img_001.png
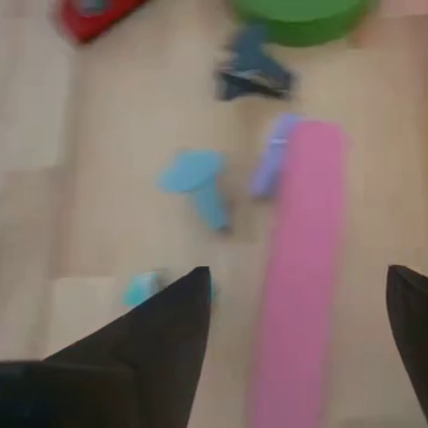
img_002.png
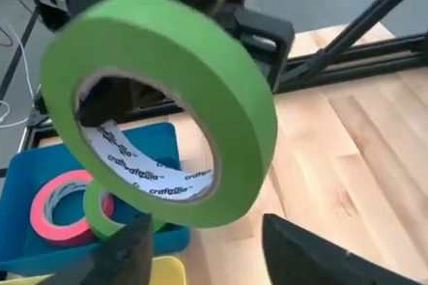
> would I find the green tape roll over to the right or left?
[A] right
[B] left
B
